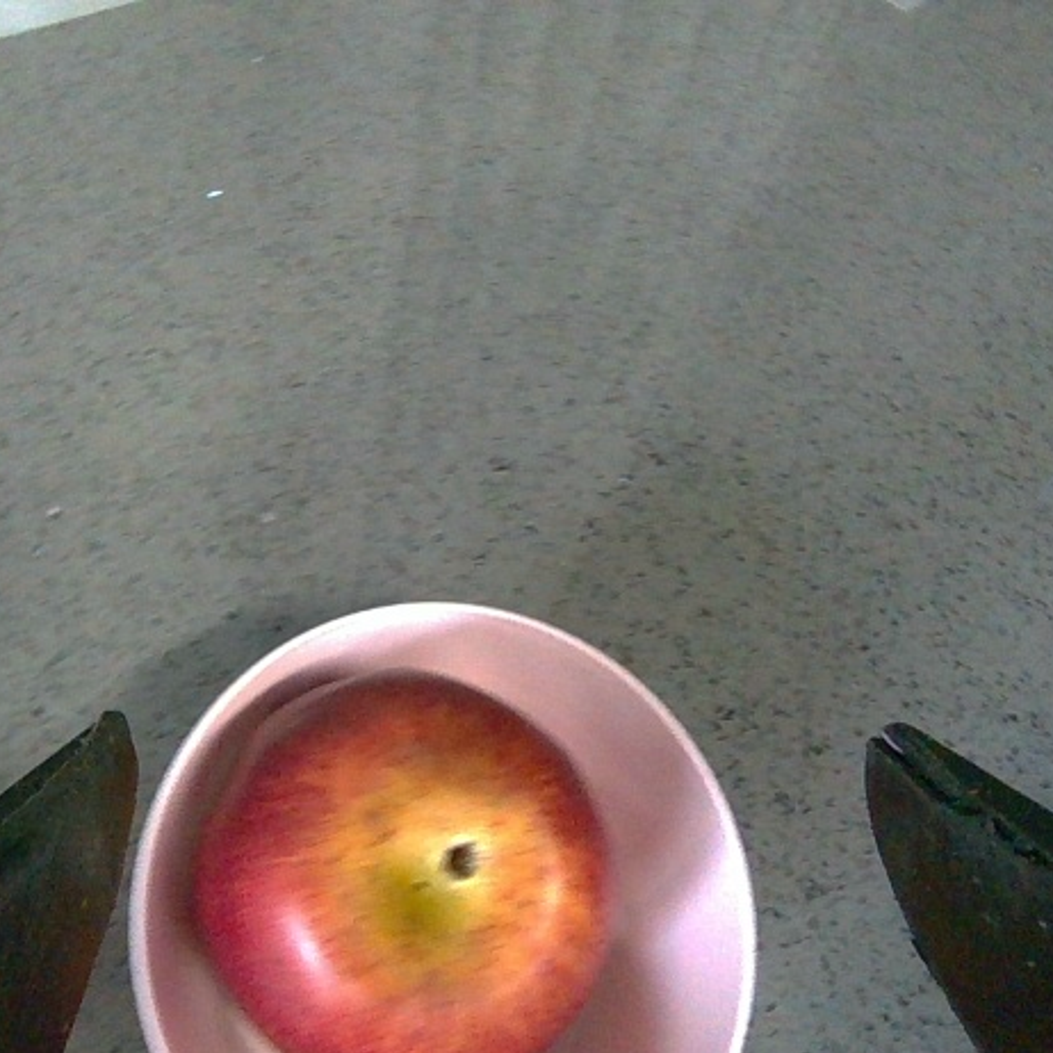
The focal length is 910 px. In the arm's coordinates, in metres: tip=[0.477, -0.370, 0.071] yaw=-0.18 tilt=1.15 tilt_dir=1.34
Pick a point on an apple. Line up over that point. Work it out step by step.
Apple: pixel (402, 899)
Where the gripper would land: (423, 878)
Gap right in the image ≈ -0.003 m
Gap up in the image ≈ -0.003 m
Image right, in the arm's axes = (cos(yaw), sin(yaw)) = (cos(-0.18), sin(-0.18)) = (0.984, -0.179)
Image up, in the arm's axes = (-sin(yaw), cos(yaw)) = (0.179, 0.984)
Move = gap right · image right + gap up · image up = -0.003 · (0.984, -0.179) + (-0.003) · (0.179, 0.984) = (-0.003, -0.002) m
New position = tip + move = (0.477, -0.370) + (-0.003, -0.002) = (0.474, -0.372) m
Length of the move = √((-0.003)² + (-0.002)²) = 0.004 m
Lined up before the move (within 0.02 m)? 0.004 < 0.02, so yes
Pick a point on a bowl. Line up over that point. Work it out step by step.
Bowl: pixel (662, 1026)
Where the gripper would land: (423, 878)
Gap right in the image ≈ 0.053 m
Gap up in the image ≈ -0.013 m
Image right, in the arm's axes = (cos(yaw), sin(yaw)) = (cos(-0.18), sin(-0.18)) = (0.984, -0.179)
Image up, in the arm's axes = (-sin(yaw), cos(yaw)) = (0.179, 0.984)
Move = gap right · image right + gap up · image up = 0.053 · (0.984, -0.179) + (-0.013) · (0.179, 0.984) = (0.050, -0.022) m
New position = tip + move = (0.477, -0.370) + (0.050, -0.022) = (0.527, -0.392) m
Length of the move = √(0.050² + (-0.022)²) = 0.055 m
Lined up before the move (within 0.02 m)? 0.055 ≥ 0.02, so no
